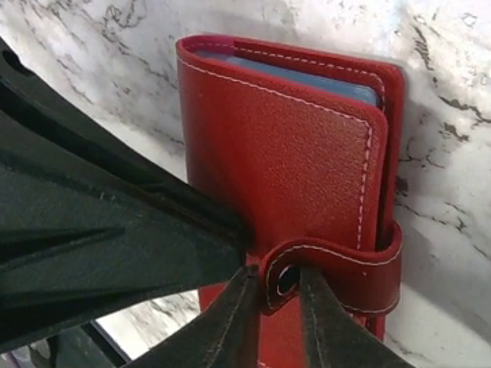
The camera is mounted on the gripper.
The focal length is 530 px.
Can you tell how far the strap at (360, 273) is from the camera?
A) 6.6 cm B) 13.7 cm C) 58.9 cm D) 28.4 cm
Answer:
B
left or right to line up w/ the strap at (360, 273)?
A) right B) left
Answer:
A
